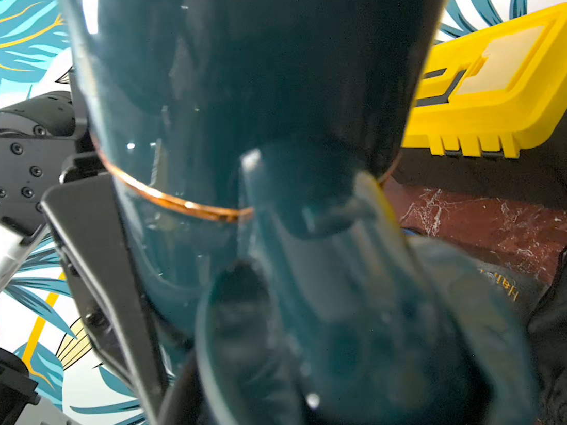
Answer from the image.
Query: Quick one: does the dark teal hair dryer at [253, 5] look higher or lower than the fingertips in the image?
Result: The dark teal hair dryer at [253, 5] is higher in the image.
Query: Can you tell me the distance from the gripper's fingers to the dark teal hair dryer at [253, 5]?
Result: 88 mm from the fingertips.
